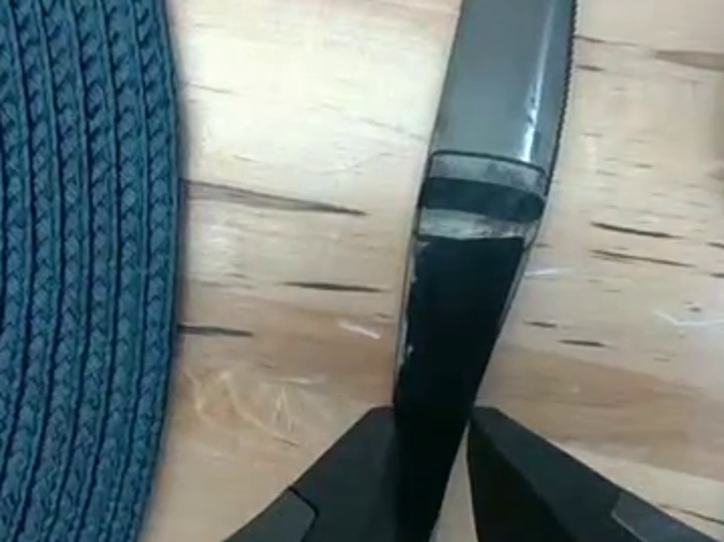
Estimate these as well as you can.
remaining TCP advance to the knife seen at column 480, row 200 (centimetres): 0.8
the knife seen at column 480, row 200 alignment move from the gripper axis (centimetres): right: 0.8; up: 3.7
